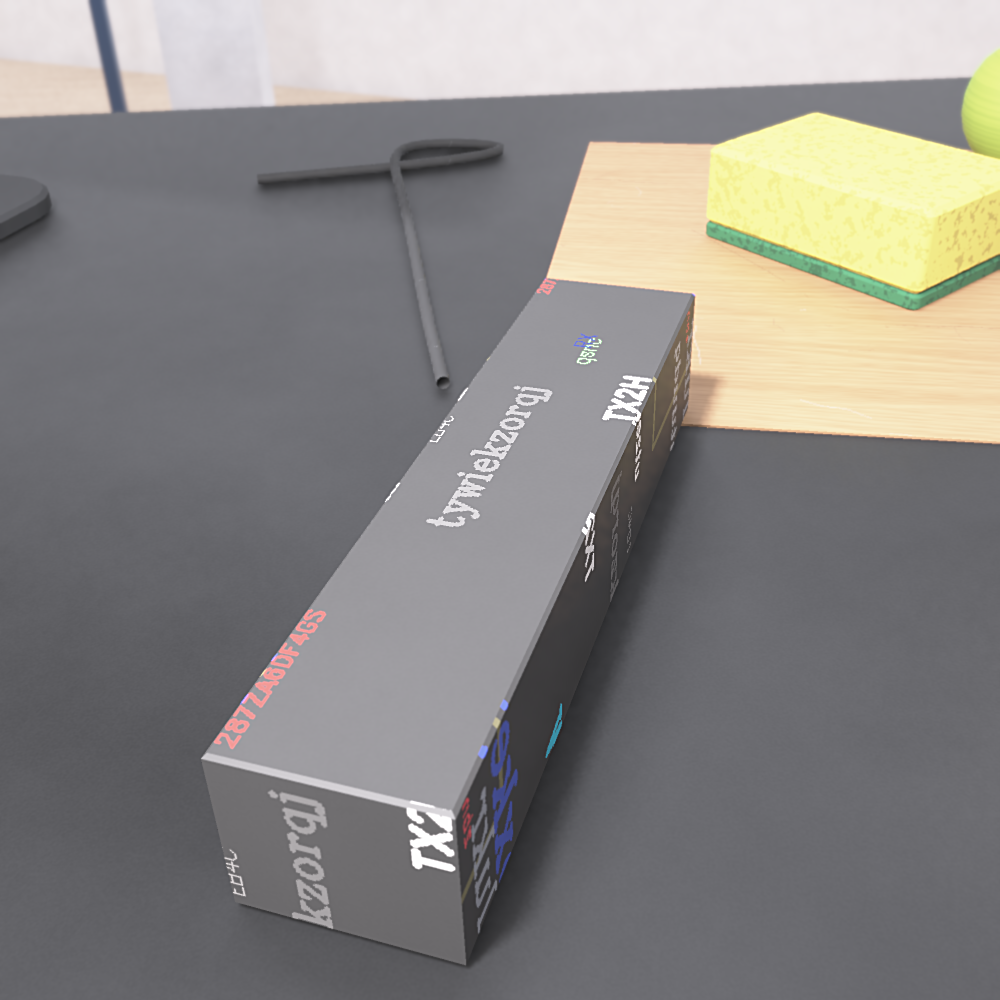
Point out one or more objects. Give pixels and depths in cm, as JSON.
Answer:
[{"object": "box", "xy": [456, 633], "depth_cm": 22.1}]

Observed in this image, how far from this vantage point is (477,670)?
8.36 inches

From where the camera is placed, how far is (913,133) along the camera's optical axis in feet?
1.896

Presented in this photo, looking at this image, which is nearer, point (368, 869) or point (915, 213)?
point (368, 869)

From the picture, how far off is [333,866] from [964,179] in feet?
1.101

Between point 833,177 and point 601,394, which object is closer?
point 601,394

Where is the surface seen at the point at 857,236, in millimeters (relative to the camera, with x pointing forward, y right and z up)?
(419, 125, 92)

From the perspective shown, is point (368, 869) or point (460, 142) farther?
point (460, 142)

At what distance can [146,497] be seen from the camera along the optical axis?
0.333 metres

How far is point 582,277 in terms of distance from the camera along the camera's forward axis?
1.466 feet

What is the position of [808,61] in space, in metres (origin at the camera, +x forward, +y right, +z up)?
(2.908, 0.748, 1.063)

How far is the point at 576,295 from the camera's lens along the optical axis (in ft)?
1.122

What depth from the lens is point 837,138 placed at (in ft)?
1.507

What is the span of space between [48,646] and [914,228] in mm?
299

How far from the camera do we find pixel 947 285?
42.0cm

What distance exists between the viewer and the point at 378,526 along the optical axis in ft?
0.821

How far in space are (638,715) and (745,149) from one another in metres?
0.271

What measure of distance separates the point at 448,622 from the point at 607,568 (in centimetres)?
6.3
